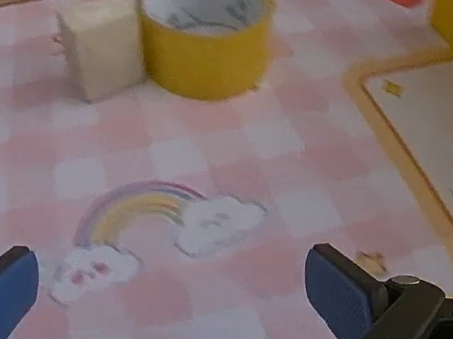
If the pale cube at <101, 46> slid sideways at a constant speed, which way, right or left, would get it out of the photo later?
Right.

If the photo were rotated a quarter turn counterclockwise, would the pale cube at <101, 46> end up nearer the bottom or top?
Bottom.

